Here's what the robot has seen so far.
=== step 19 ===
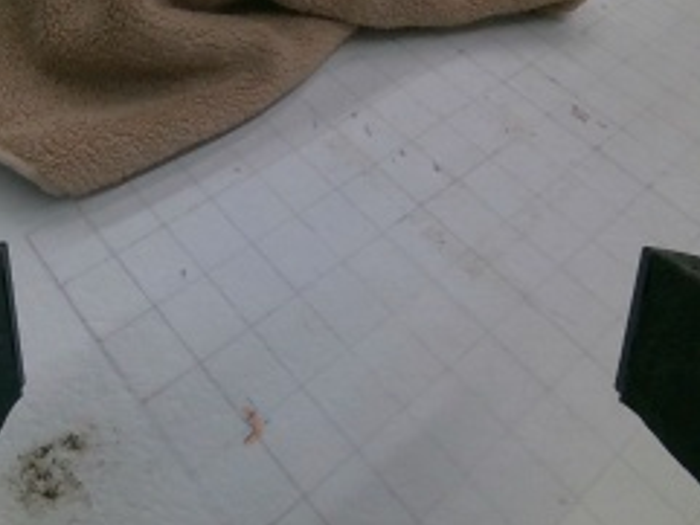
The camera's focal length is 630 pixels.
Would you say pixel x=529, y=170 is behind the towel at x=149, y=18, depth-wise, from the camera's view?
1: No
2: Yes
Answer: 2
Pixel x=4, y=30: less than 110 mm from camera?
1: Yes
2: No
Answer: 2
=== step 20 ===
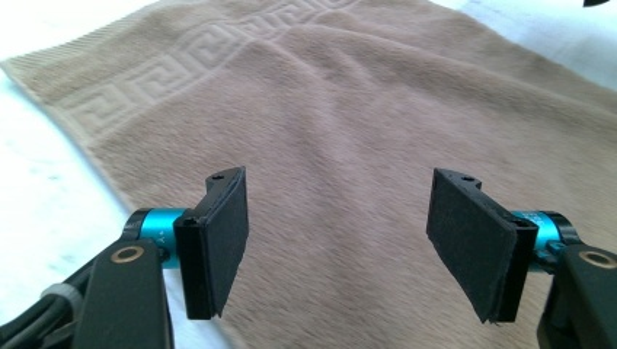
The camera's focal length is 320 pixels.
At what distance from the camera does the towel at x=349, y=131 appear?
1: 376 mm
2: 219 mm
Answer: 2
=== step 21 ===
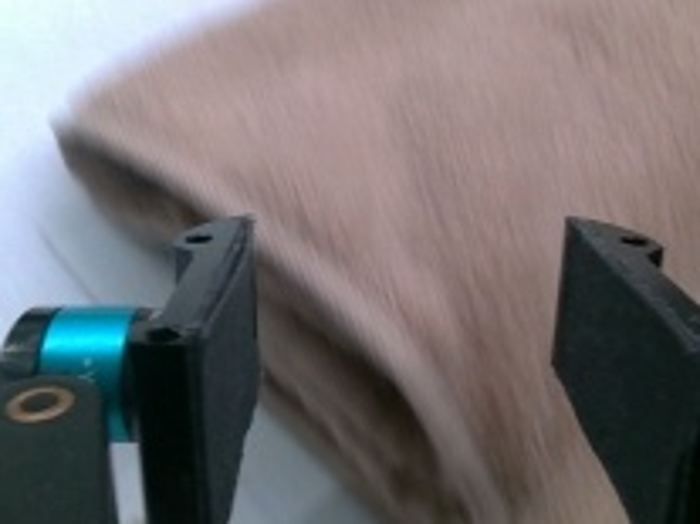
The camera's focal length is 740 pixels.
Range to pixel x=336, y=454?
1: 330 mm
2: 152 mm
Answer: 2
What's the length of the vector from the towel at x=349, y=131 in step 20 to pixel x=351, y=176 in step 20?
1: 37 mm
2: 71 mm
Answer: 1
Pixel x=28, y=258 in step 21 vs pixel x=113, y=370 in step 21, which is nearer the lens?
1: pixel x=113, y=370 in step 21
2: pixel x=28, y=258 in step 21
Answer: 1
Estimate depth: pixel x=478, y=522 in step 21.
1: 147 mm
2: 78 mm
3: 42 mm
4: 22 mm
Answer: 1
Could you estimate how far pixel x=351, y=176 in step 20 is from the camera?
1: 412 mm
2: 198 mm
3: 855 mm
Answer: 2
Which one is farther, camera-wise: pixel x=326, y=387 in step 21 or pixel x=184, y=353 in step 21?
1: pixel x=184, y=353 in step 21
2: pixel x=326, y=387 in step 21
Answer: 2
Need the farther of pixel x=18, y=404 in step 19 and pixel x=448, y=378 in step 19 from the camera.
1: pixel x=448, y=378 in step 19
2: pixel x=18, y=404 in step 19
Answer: 1
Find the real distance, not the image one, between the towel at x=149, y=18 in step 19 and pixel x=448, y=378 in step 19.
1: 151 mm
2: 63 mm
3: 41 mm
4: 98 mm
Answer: 1
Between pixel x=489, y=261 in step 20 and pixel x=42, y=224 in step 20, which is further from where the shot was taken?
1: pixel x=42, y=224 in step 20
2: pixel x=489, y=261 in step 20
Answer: 1
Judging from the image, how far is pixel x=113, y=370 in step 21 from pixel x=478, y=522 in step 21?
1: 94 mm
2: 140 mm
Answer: 1
